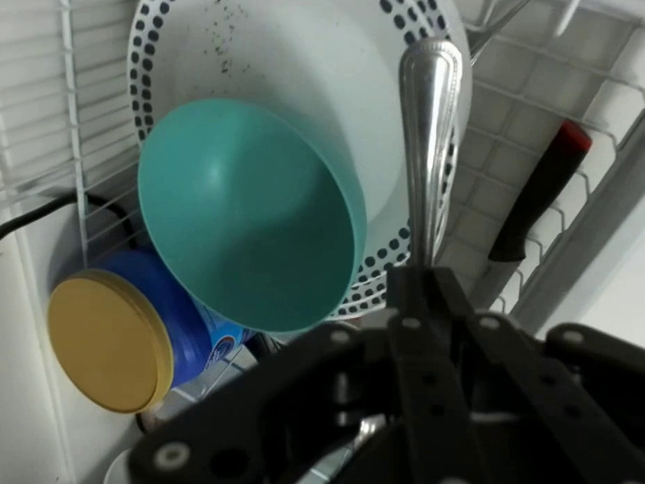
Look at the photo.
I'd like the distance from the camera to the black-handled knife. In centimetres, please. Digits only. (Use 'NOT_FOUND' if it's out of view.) 39.4
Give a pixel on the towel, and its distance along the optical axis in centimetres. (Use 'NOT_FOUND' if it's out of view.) NOT_FOUND
